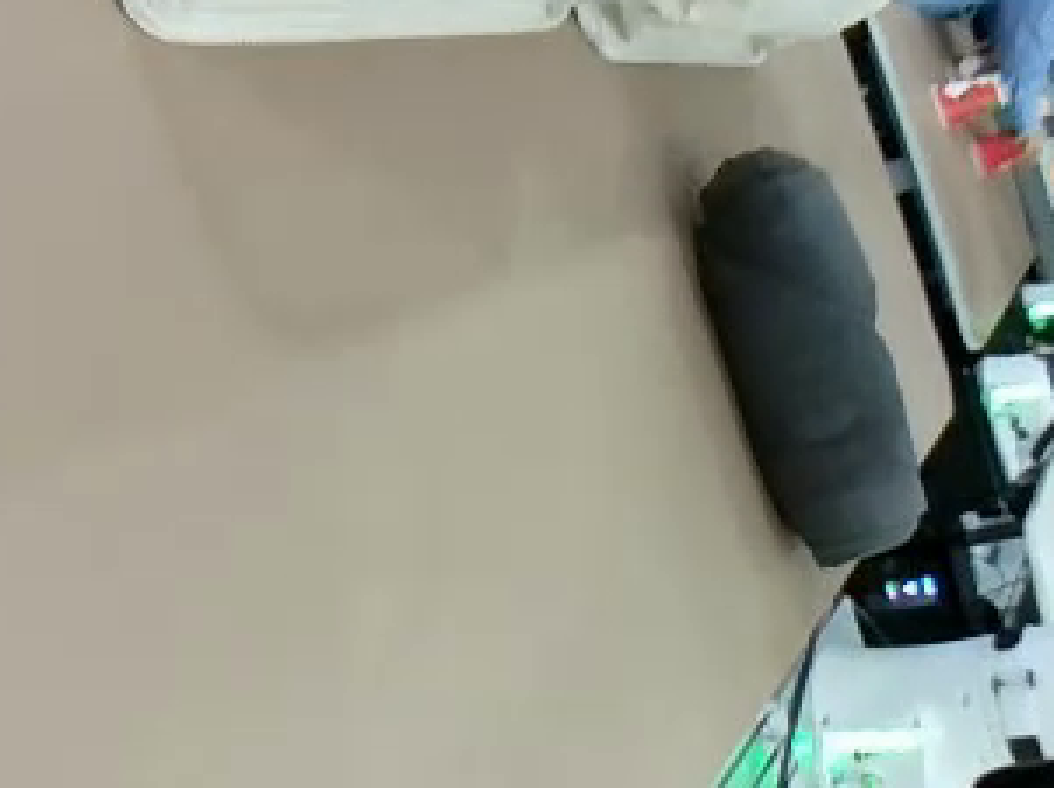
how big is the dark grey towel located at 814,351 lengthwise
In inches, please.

8.3 in

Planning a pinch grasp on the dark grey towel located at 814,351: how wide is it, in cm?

8.0 cm

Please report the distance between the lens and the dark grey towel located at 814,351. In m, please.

0.608 m

